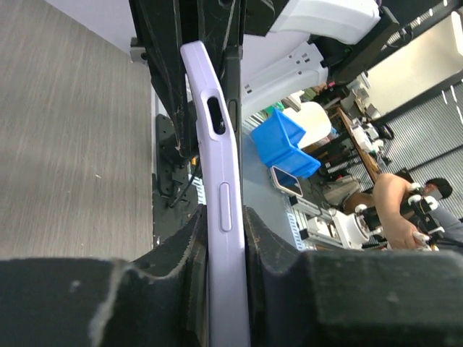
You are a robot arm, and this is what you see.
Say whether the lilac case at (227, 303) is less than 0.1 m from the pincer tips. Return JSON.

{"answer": true}

